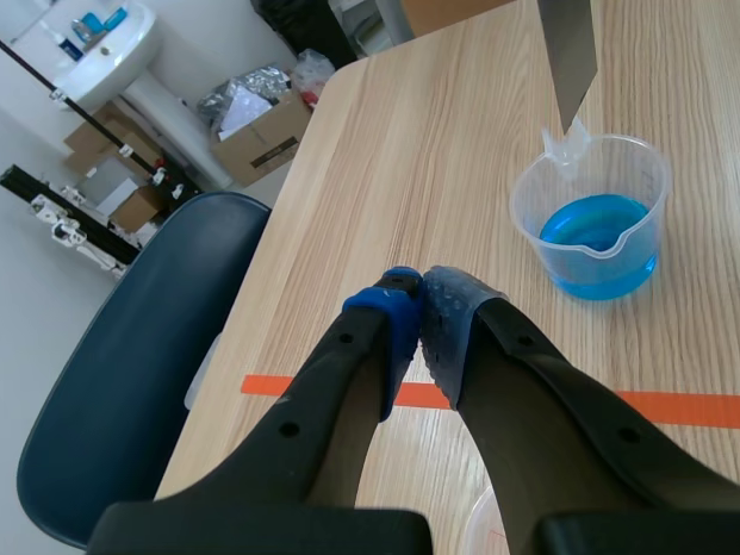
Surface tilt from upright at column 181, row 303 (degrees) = 22 degrees
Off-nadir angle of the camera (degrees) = 46 degrees
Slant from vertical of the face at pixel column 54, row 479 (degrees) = 30 degrees
